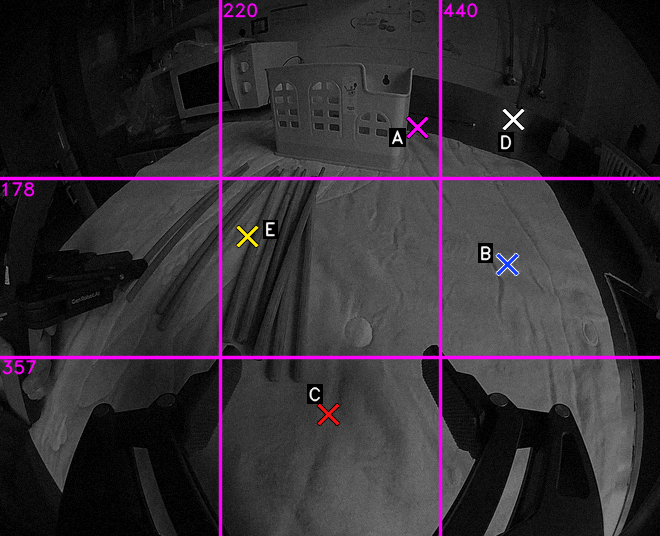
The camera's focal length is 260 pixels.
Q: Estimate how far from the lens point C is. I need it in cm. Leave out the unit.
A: 12.5
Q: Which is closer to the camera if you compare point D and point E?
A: point E
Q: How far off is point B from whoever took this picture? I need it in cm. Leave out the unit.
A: 19.7
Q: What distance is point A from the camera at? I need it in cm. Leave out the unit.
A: 53.8
